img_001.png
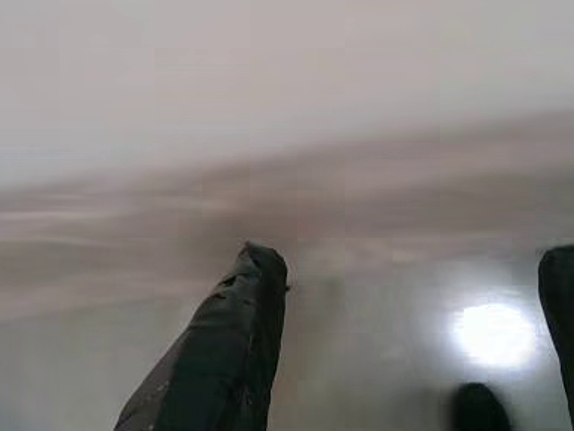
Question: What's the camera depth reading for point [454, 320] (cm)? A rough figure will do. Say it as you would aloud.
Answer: sixty-seven centimetres

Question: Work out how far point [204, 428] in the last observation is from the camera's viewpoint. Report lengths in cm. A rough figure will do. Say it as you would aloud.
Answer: six centimetres

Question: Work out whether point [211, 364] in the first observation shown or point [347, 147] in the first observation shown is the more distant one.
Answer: point [347, 147] in the first observation shown

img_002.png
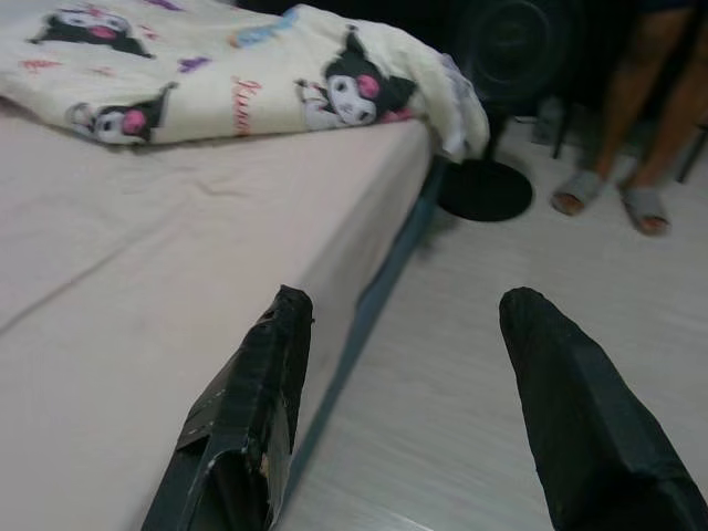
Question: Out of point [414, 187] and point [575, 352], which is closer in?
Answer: point [575, 352]

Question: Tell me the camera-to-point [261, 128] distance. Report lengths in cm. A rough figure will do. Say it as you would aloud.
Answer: seventy-nine centimetres

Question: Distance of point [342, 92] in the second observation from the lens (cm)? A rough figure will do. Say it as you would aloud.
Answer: eighty-one centimetres

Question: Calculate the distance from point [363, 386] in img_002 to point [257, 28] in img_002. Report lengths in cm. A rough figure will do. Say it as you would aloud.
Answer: eighty-six centimetres

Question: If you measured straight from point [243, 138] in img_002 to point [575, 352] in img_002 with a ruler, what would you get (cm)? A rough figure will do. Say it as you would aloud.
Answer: eighty centimetres

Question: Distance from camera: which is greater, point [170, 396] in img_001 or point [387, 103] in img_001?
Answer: point [387, 103] in img_001

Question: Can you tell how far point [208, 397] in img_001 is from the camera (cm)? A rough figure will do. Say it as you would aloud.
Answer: seven centimetres

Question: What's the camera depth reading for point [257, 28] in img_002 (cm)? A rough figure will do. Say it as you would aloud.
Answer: one hundred six centimetres

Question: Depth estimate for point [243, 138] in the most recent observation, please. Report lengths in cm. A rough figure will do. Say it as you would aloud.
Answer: eighty centimetres

